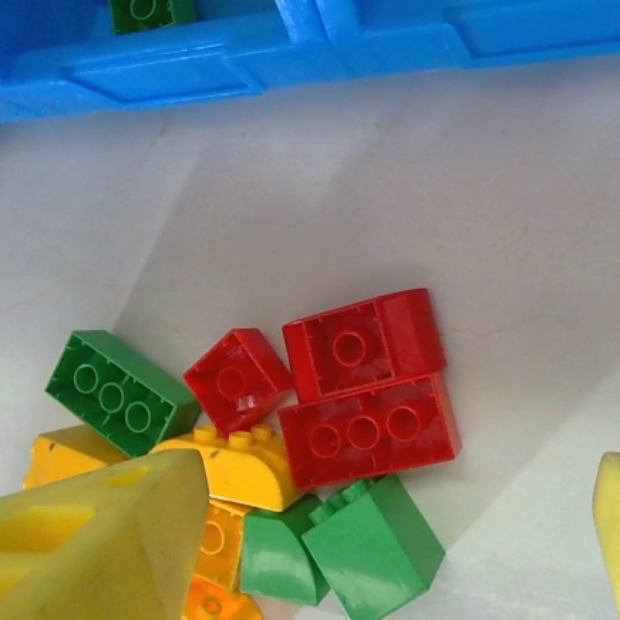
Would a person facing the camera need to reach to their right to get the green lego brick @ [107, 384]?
Yes.
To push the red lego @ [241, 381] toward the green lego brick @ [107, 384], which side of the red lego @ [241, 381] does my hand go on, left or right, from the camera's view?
Right.
